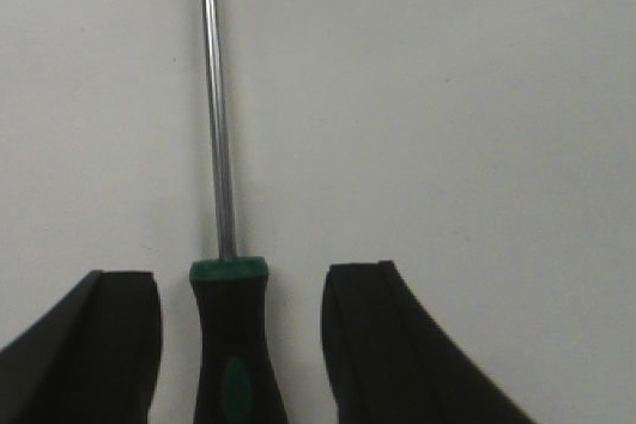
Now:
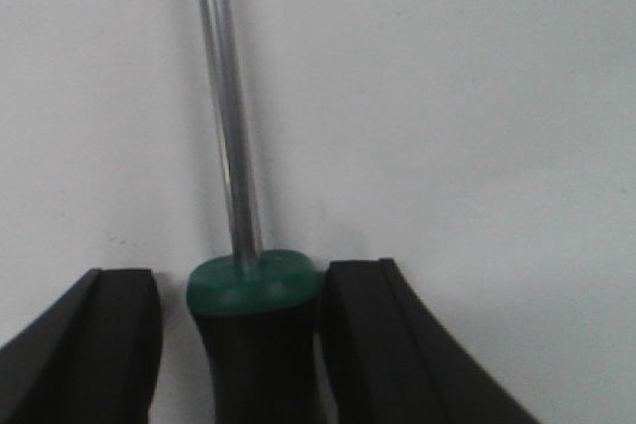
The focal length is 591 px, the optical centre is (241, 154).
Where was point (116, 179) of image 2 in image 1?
[149, 216]
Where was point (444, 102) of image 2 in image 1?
[353, 180]
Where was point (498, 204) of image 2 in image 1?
[386, 245]
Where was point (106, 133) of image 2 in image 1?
[145, 187]
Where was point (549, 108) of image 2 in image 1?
[415, 187]
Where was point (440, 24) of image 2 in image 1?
[351, 134]
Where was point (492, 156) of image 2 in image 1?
[382, 215]
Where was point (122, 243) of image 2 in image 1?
[149, 258]
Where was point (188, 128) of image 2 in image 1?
[197, 187]
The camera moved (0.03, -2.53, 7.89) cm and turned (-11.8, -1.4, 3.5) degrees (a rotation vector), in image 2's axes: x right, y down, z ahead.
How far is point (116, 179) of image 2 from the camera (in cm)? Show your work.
Same point in image 1: (149, 216)
Lens distortion: small
Corrected for the turn = (149, 216) rotated by (11.8, 1.4, -3.5) degrees = (164, 99)
Parallax in y = 99 - 179 = -80 px
Pixels from centre = 99 - 154 = -55 px
Depth = (focal length * move down - pixels from centre * move ahead) / parallax = (591 * (-2.53) - (-55) * 7.89) / (-80) = (-1495.23 - (-433.95)) / (-80) = -1061.28 / (-80) = 13.3 cm
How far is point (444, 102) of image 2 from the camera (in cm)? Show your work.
Same point in image 1: (353, 180)
Lens distortion: small
Corrected for the turn = (353, 180) rotated by (11.8, 1.4, -3.5) degrees = (367, 50)
Parallax in x = 367 - 444 = -77 px
Pixels from centre = 367 - 241 = 126 px
Depth = (focal length * move right - pixels from centre * move ahead) / parallax = (591 * 0.03 - 126 * 7.89) / (-77) = (17.73 - 994.14) / (-77) = -976.41 / (-77) = 12.7 cm
